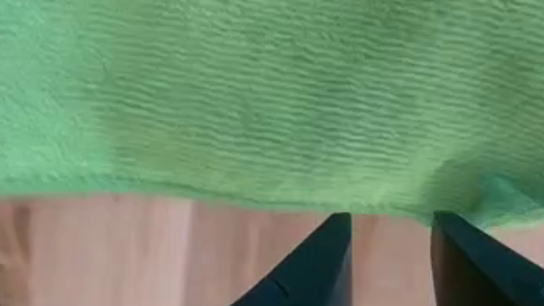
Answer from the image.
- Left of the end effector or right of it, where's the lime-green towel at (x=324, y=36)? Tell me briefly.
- Left.
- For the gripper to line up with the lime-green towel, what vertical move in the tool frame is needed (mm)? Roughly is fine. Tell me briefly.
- 37 mm up in the wrist view.
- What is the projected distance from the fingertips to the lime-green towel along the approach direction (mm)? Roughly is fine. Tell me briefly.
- The lime-green towel is 34 mm ahead.
